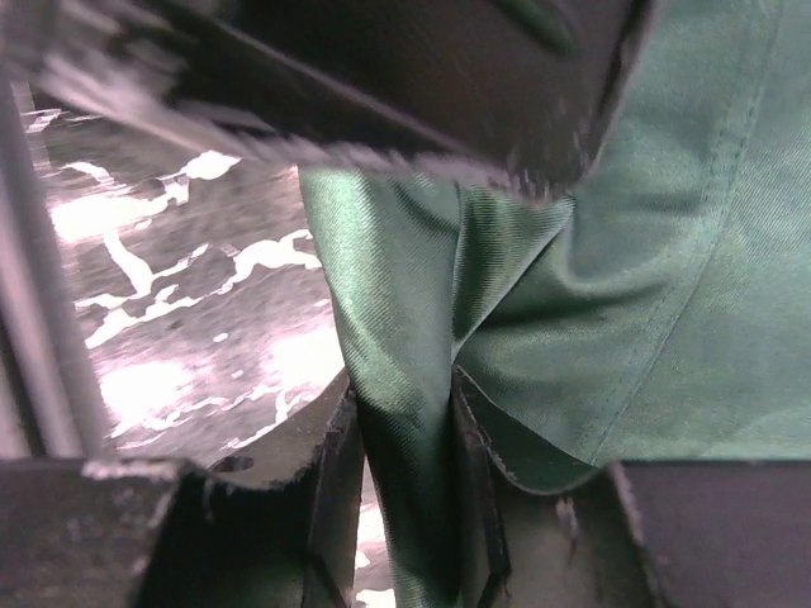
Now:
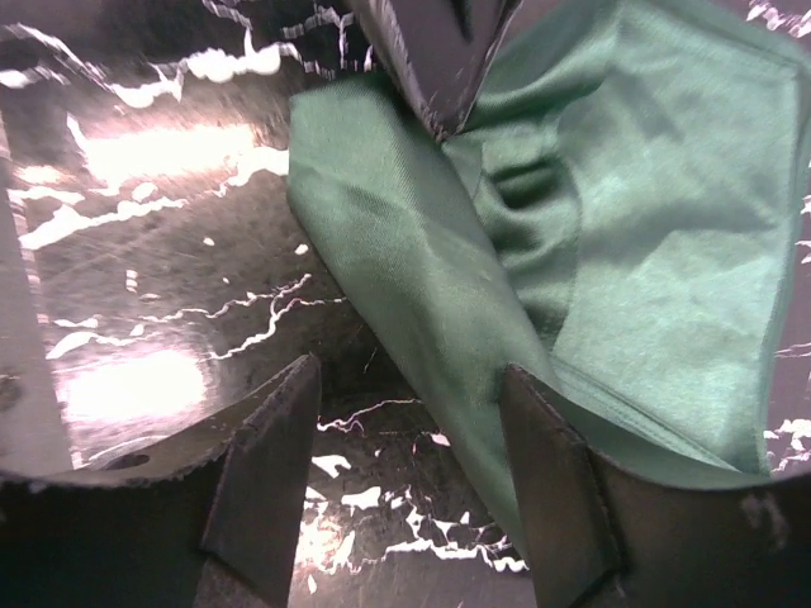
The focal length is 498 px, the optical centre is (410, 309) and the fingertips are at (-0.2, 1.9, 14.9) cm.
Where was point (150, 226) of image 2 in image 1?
[173, 325]
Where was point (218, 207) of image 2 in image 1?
[224, 304]
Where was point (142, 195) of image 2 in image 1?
[164, 298]
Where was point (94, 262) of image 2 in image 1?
[136, 358]
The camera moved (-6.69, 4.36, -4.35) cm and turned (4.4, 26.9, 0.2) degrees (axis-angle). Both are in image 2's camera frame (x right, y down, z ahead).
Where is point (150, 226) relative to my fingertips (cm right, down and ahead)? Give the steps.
Match in image 1: (173, 325)
Lens distortion: small
Corrected for the turn = (173, 325) rotated by (-4.4, -26.9, -0.2) degrees = (-239, 383)
Shift in x = -239 − 150 = -389 px
Pixels from centre = -239 − 410 = -649 px
Depth = (focal length × move right − pixels from centre × move ahead) / shift = (498 × (-6.69) − (-649) × (-4.35)) / (-389) = (-3331.62 − 2823.15) / (-389) = -6154.77 / (-389) = 15.8 cm
Right of the camera = (x − centre x) × depth / focal length = (150 − 410) × 15.8 / 498 = -8.2 cm
Down from the camera = (y − centre y) × depth / focal length = (226 − 309) × 15.8 / 498 = -2.6 cm
From the fingertips = (right, down, depth) − fingertips = (-8.2, -2.6, 15.8) − (-0.2, 1.9, 14.9) = (-8.0, -4.5, 0.9) cm
Between the fingers? no
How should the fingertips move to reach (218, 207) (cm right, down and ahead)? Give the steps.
Match in image 1: (224, 304)
Lens distortion: small
Corrected for the turn = (224, 304) rotated by (-4.4, -26.9, -0.2) degrees = (-132, 350)
Shift in x = -132 − 218 = -350 px
Pixels from centre = -132 − 410 = -542 px
Depth = (focal length × move right − pixels from centre × move ahead) / shift = (498 × (-6.69) − (-542) × (-4.35)) / (-350) = (-3331.62 − 2357.7) / (-350) = -5689.32 / (-350) = 16.3 cm
Right of the camera = (x − centre x) × depth / focal length = (218 − 410) × 16.3 / 498 = -6.3 cm
Down from the camera = (y − centre y) × depth / focal length = (207 − 309) × 16.3 / 498 = -3.3 cm
From the fingertips = (right, down, depth) − fingertips = (-6.3, -3.3, 16.3) − (-0.2, 1.9, 14.9) = (-6.1, -5.2, 1.4) cm
Between the fingers? no
